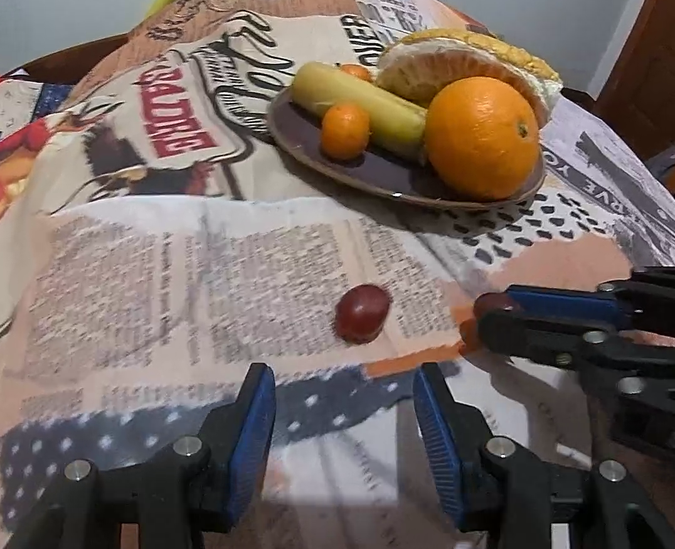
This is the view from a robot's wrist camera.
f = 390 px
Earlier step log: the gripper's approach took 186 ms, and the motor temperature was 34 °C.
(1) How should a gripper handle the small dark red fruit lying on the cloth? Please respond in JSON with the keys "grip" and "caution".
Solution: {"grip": "close the fingers gently around its sides", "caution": "avoid squeezing hard, as it may be crushed or roll away"}
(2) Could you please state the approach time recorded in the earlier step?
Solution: It was 186 ms.
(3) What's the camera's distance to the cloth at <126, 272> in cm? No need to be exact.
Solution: 15
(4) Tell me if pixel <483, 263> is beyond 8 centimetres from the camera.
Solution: yep
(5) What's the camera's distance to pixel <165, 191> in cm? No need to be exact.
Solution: 18
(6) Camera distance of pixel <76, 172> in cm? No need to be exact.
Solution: 18
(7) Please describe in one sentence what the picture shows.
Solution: A gripper is positioned before a small dark red fruit on a printed cloth, with a plate of assorted fruit behind it and another gripper-like device at the right.
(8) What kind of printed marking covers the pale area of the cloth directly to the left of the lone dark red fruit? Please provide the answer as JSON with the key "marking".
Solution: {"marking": "columns of small newspaper-style text"}
